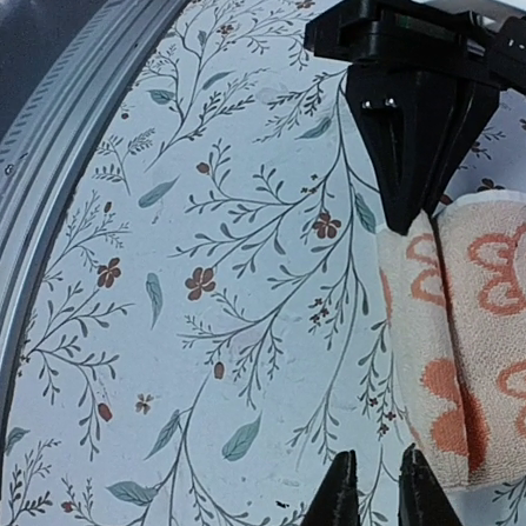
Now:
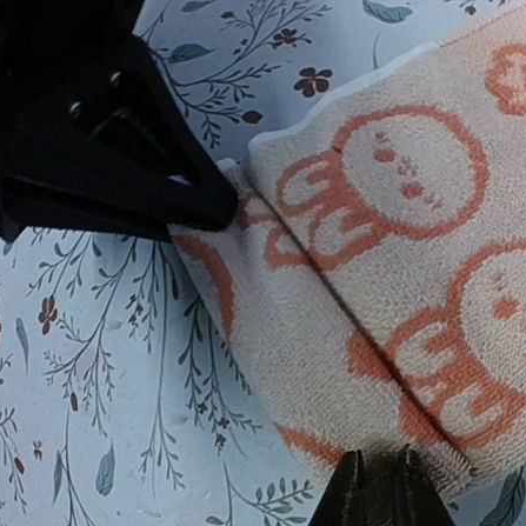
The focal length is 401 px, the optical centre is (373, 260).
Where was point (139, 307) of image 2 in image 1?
[324, 310]
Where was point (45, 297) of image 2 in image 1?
[199, 266]
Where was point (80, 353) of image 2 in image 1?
[240, 330]
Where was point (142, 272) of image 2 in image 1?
[333, 283]
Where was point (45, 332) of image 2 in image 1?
[192, 298]
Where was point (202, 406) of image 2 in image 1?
[374, 401]
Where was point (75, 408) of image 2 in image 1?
[219, 377]
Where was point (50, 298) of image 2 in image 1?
[206, 269]
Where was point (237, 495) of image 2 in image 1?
[386, 474]
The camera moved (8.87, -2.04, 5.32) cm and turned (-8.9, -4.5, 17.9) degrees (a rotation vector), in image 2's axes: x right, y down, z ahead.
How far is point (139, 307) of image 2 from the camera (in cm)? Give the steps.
Same point in image 1: (324, 310)
Lens distortion: too large to triangulate
Depth ~ 14.1 cm
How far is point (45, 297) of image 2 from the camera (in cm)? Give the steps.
Same point in image 1: (199, 266)
Lens distortion: too large to triangulate
Depth ~ 15.4 cm
